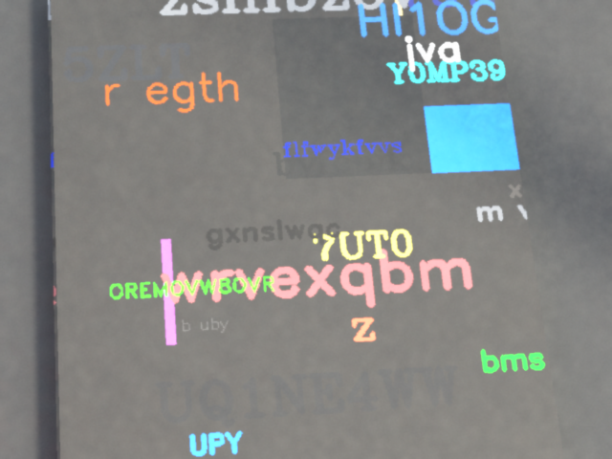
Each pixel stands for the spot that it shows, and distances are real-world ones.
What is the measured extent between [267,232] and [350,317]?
0.131ft

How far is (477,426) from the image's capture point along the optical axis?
45.6 cm

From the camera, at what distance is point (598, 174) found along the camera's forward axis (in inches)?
19.84

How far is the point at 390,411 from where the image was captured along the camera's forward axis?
17.92 inches

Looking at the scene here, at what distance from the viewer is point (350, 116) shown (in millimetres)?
494

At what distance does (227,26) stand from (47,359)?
133mm

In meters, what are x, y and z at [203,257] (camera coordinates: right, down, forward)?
(-0.034, 0.009, 0.469)

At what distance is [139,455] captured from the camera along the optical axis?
1.453 feet

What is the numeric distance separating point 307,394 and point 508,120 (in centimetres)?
12.3

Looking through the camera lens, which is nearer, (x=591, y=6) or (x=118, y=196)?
(x=118, y=196)

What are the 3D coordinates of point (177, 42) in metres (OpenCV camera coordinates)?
(-0.045, -0.065, 0.498)

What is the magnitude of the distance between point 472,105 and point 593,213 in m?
0.056

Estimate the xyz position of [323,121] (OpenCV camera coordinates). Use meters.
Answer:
(0.006, -0.037, 0.492)

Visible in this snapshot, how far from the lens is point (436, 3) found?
51.4 centimetres

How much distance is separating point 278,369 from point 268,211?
0.180 feet

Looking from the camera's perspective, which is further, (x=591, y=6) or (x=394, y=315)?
(x=591, y=6)

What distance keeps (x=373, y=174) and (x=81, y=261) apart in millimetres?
102

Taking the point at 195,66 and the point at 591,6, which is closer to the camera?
the point at 195,66

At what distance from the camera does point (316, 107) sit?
49.4 cm

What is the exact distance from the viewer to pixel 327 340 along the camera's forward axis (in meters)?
0.462

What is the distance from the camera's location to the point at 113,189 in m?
0.475
